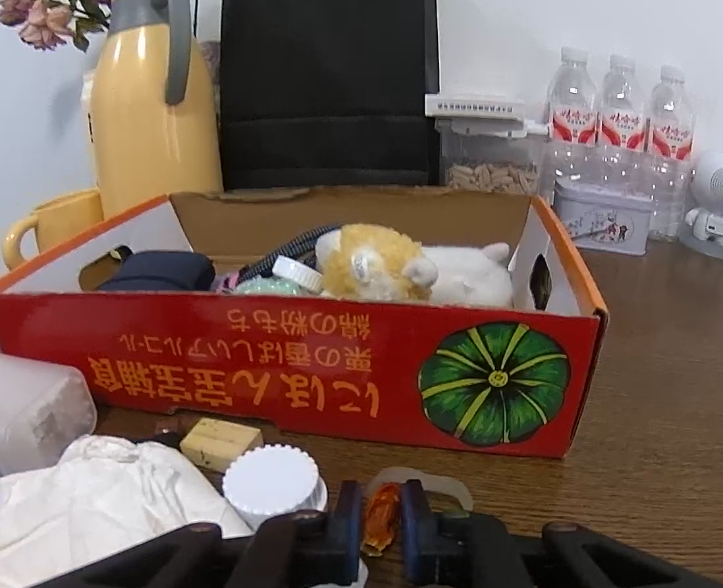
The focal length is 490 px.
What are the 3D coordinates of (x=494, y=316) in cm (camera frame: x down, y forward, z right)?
(0.7, 17.0, 4.7)

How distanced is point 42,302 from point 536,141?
0.449m

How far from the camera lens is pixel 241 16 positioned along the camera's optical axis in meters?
0.518

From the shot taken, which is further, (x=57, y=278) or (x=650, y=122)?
(x=650, y=122)

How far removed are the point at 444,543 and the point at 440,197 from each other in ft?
1.068

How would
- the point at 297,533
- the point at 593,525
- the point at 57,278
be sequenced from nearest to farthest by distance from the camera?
1. the point at 297,533
2. the point at 593,525
3. the point at 57,278

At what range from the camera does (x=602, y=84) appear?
0.518m

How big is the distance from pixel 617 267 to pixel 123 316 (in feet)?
1.387

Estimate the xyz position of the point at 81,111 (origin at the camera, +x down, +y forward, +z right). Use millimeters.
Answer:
(-347, 734, -496)

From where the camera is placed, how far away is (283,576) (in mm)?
65

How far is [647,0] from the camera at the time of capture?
465mm

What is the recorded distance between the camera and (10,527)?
0.133 m

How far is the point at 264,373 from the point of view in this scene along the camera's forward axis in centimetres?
20.3

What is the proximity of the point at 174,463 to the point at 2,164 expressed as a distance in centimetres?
103.5

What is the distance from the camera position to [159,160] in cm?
45.1

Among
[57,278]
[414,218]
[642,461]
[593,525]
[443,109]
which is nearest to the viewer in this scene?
[593,525]

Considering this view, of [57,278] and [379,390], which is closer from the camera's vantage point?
[379,390]

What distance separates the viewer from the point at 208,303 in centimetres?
19.3

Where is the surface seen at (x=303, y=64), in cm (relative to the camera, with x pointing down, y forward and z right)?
(-26.8, 52.1, -6.8)

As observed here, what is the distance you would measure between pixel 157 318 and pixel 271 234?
9.14 inches

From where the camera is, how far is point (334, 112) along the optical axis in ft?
1.739

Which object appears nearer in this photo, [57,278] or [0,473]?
[0,473]

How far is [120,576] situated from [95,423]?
0.613 ft
